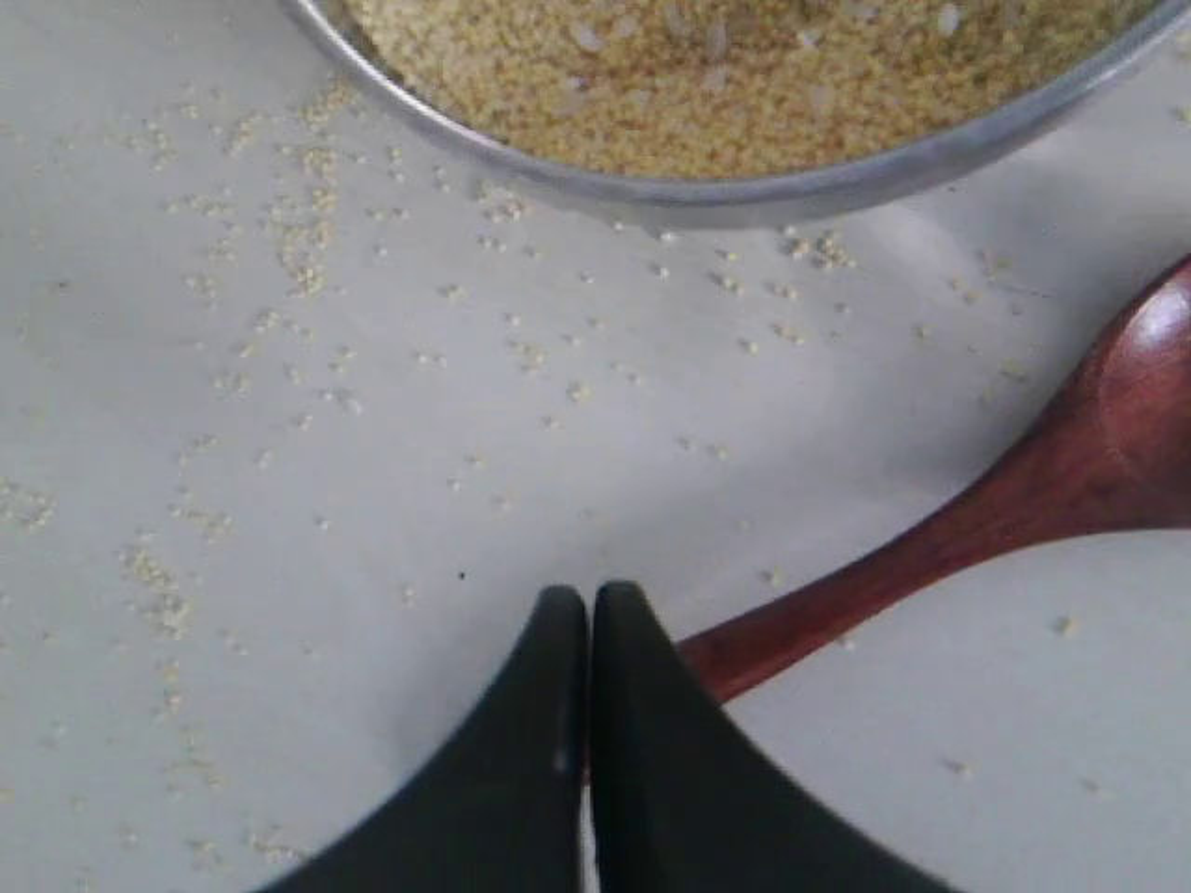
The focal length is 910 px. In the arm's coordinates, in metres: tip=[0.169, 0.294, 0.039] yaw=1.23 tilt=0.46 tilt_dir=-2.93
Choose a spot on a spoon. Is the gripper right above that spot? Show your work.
Spoon: pixel (1043, 484)
Going straight down, the gripper lands at: (648, 596)
Gap right in the image ≈ 0.063 m
Gap up in the image ≈ 0.021 m
Image right, in the arm's axes = (cos(yaw), sin(yaw)) = (cos(1.23), sin(1.23)) = (0.334, 0.942)
Image up, in the arm's axes = (-sin(yaw), cos(yaw)) = (-0.942, 0.334)
Move = gap right × image right + gap up × image up = 0.063 × (0.334, 0.942) + 0.021 × (-0.942, 0.334) = (0.001, 0.066) m
New position = tip + move = (0.169, 0.294) + (0.001, 0.066) = (0.170, 0.360) m
Length of the move = √(0.001² + 0.066²) = 0.066 m
Lined up (within 0.02 m)? 0.066 ≥ 0.02, so no
